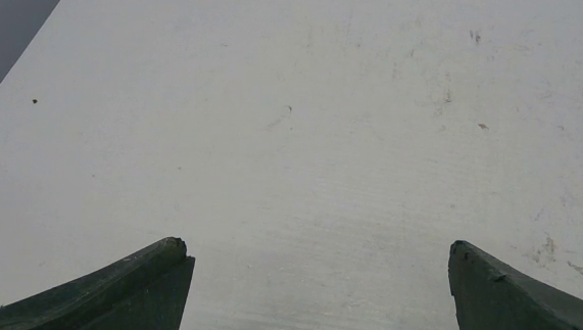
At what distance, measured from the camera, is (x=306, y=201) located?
238 millimetres

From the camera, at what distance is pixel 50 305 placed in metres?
0.089

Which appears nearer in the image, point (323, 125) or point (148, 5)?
point (323, 125)

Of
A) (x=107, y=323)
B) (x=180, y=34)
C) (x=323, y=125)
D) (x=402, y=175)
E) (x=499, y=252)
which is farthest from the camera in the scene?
(x=180, y=34)

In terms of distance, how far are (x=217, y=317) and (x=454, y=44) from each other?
22.5 centimetres

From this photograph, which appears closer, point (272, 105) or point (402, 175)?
point (402, 175)

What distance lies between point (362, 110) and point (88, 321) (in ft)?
0.680

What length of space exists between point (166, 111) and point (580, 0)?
29.5 cm

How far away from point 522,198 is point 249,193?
14.7 centimetres

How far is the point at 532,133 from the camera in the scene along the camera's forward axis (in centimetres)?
24.6

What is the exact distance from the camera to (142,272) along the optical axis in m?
0.115

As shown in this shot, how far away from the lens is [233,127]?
0.890 ft

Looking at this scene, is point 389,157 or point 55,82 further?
point 55,82

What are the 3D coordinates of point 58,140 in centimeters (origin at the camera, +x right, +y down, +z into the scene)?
(-13.9, -1.4, 27.9)

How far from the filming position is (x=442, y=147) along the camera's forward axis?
24.7 cm

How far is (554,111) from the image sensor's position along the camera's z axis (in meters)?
0.253

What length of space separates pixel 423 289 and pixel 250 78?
170 millimetres

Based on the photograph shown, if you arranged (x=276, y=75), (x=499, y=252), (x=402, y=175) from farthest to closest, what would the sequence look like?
(x=276, y=75) → (x=402, y=175) → (x=499, y=252)

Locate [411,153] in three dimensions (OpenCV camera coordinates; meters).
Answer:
(0.069, -0.006, 0.247)

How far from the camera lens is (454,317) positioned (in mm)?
195

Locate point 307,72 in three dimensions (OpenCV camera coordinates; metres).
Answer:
(0.011, -0.059, 0.290)

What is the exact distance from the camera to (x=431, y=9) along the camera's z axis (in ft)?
1.025
